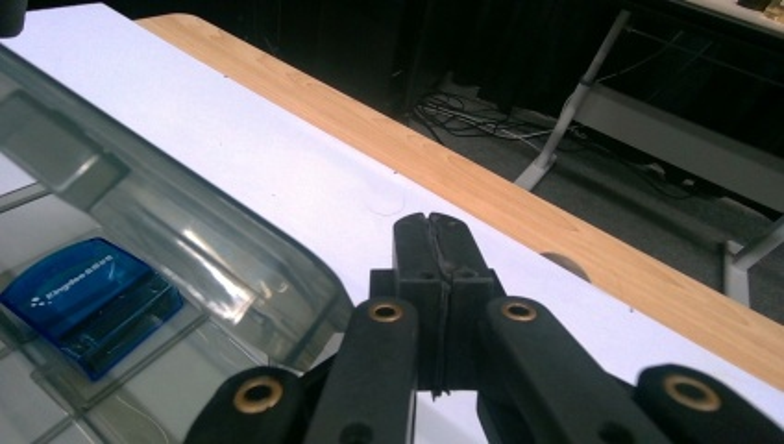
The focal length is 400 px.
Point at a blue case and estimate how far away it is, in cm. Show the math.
Pixel: (91, 296)
Edge pixels: (44, 257), (141, 340)
Span in the image = sqrt((141 - 44)^2 + (340 - 257)^2) = 128 px
Physical span ≈ 6.2 cm
Distance from the camera = focal length * physical span / span in the image = 400 * 6.2 / 128 = 19.4 cm
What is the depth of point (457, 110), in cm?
186.2
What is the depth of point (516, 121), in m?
1.90
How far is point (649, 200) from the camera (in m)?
1.64
